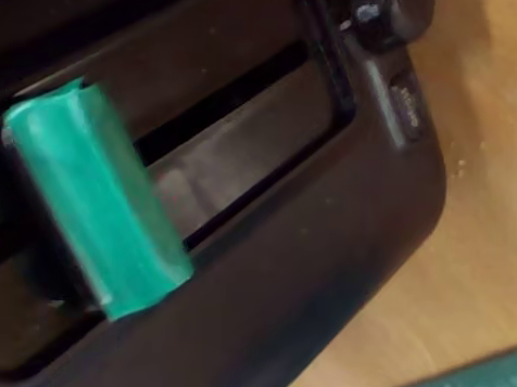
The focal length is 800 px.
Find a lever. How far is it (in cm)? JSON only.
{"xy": [394, 0], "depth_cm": 30.2}
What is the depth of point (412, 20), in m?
0.309
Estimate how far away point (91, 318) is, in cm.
22.4
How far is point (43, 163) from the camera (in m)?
0.203
